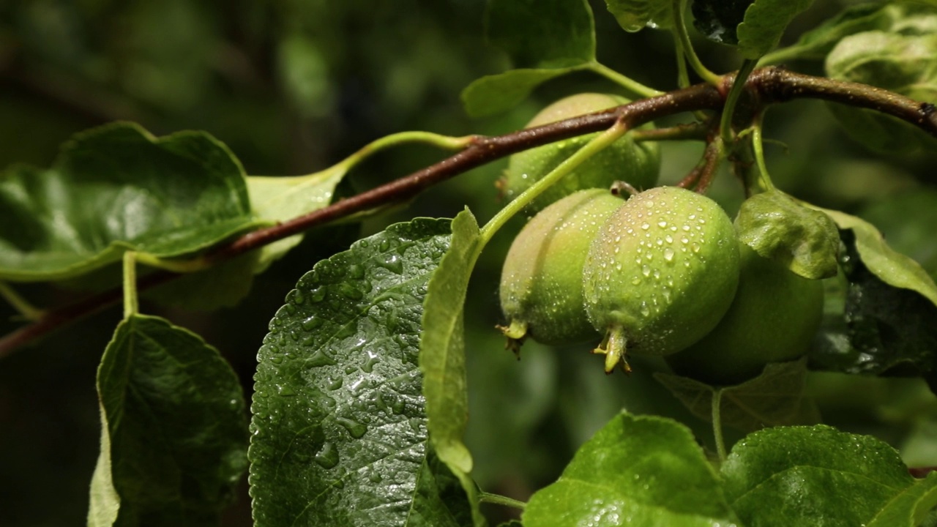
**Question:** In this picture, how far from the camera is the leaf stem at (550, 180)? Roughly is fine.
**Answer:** 291 mm.

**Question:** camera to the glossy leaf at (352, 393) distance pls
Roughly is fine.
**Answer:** 273 mm.

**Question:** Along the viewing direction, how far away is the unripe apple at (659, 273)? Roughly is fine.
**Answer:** 268 mm.

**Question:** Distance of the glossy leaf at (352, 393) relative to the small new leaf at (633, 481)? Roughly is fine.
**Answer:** 62 mm.

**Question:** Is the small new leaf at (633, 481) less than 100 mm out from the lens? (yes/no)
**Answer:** No.

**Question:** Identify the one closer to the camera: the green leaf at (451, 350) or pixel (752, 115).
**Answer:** The green leaf at (451, 350).

